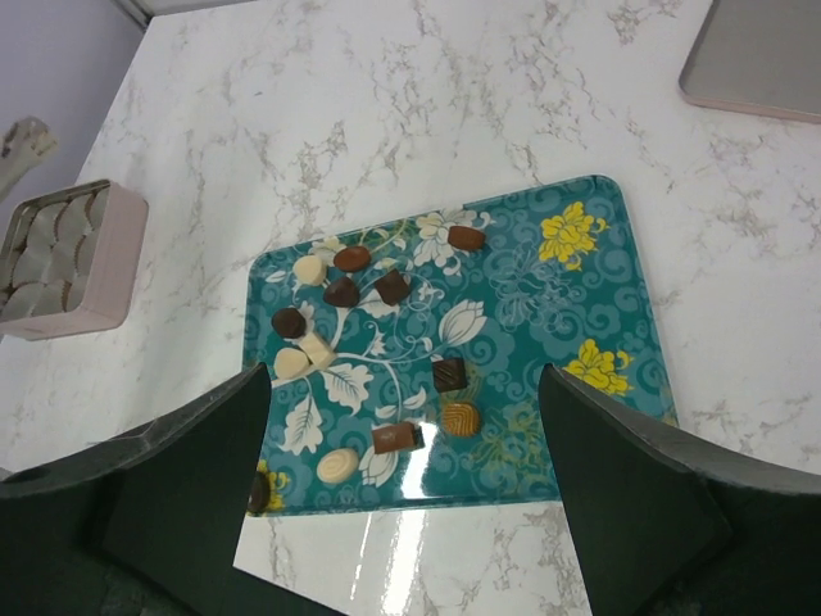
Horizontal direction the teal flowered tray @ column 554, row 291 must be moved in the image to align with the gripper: left.
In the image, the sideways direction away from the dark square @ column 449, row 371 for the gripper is left.
